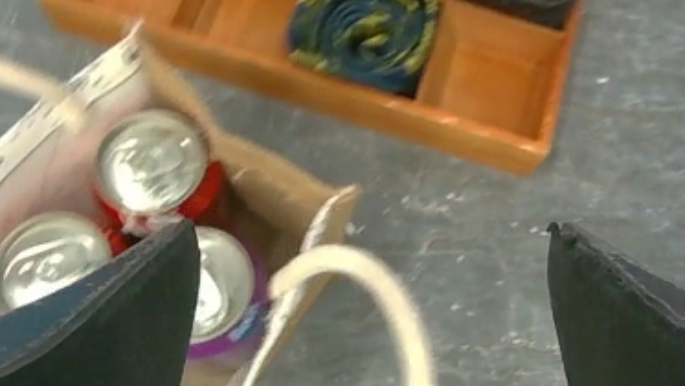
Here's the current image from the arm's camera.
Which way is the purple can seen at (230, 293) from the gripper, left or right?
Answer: left
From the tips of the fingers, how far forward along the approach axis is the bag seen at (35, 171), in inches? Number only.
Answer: 5.2
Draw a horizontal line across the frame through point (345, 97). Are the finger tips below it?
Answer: yes
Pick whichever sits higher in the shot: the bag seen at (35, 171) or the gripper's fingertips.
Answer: the bag seen at (35, 171)
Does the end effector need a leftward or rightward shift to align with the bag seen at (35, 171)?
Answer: left
